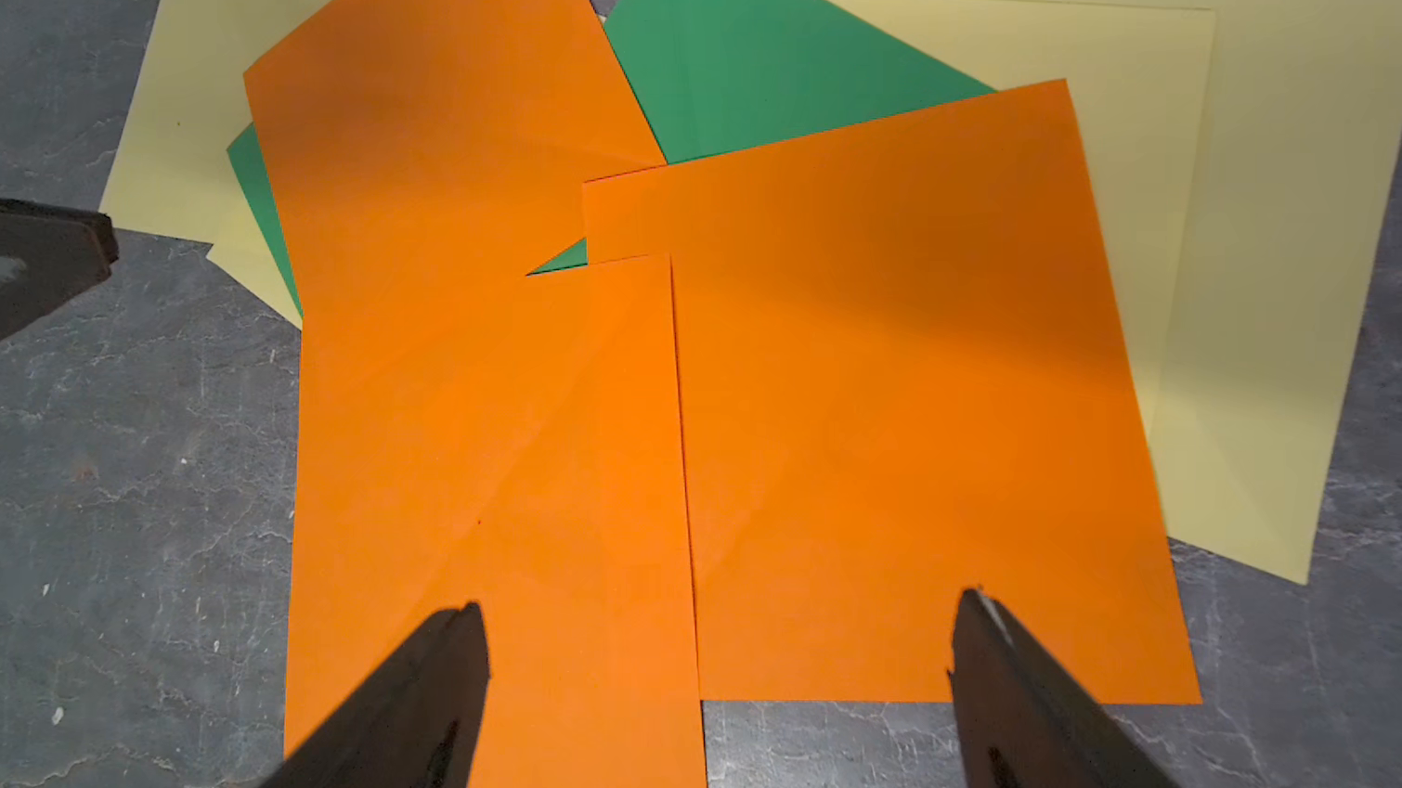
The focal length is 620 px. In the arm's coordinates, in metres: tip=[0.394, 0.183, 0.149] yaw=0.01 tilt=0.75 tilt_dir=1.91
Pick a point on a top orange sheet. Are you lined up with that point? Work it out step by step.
Top orange sheet: at (445, 105)
Where the gripper would land if lowered vertically: (819, 551)
Gap right in the image ~ -0.175 m
Gap up in the image ~ 0.187 m
Image right, in the arm's axes = (cos(yaw), sin(yaw)) = (cos(0.01), sin(0.01)) = (1.000, 0.010)
Image up, in the arm's axes = (-sin(yaw), cos(yaw)) = (-0.010, 1.000)
Move = gap right * image right + gap up * image up = -0.175 * (1.000, 0.010) + 0.187 * (-0.010, 1.000) = (-0.177, 0.185) m
New position = tip + move = (0.394, 0.183) + (-0.177, 0.185) = (0.217, 0.368) m
Length of the move = sqrt((-0.177)**2 + 0.185**2) = 0.256 m
Lined up (within 0.02 m)? 0.256 >= 0.02, so no
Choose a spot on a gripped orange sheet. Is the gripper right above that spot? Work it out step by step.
Gripped orange sheet: at (915, 449)
Where the gripper would land if lowered vertically: (819, 551)
Gap right in the image ~ 0.034 m
Gap up in the image ~ 0.034 m
Image right, in the arm's axes = (cos(yaw), sin(yaw)) = (cos(0.01), sin(0.01)) = (1.000, 0.010)
Image up, in the arm's axes = (-sin(yaw), cos(yaw)) = (-0.010, 1.000)
Move = gap right * image right + gap up * image up = 0.034 * (1.000, 0.010) + 0.034 * (-0.010, 1.000) = (0.034, 0.034) m
New position = tip + move = (0.394, 0.183) + (0.034, 0.034) = (0.428, 0.217) m
Length of the move = sqrt(0.034**2 + 0.034**2) = 0.048 m
Lined up (within 0.02 m)? 0.048 >= 0.02, so no
